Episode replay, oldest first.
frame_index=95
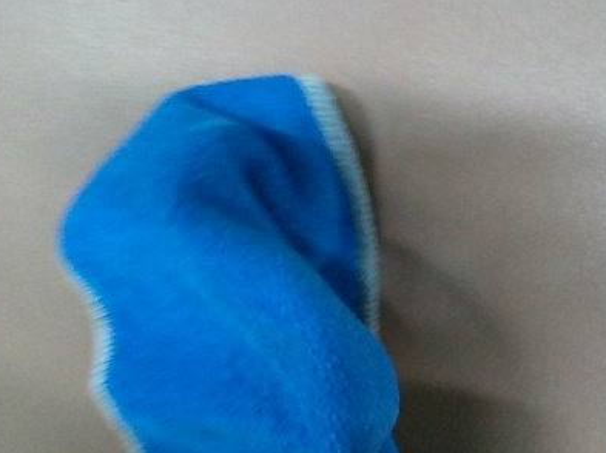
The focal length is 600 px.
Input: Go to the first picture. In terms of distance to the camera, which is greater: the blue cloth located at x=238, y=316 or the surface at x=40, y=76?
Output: The surface at x=40, y=76 is farther.
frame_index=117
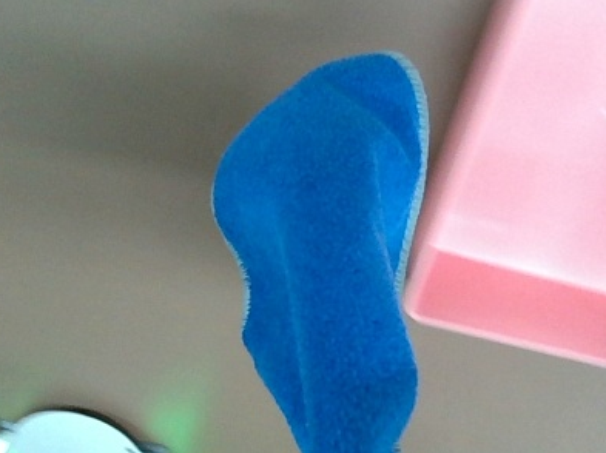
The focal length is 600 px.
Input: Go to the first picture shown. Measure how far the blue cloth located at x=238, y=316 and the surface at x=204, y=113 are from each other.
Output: 2.3 inches or so.
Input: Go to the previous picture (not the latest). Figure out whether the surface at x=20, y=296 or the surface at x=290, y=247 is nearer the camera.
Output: That would be the surface at x=290, y=247.
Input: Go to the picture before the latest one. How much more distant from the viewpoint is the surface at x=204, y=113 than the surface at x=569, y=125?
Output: The surface at x=204, y=113 is farther by 1.0 inches.
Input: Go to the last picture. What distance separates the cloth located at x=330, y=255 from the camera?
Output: Close to 5.8 inches.
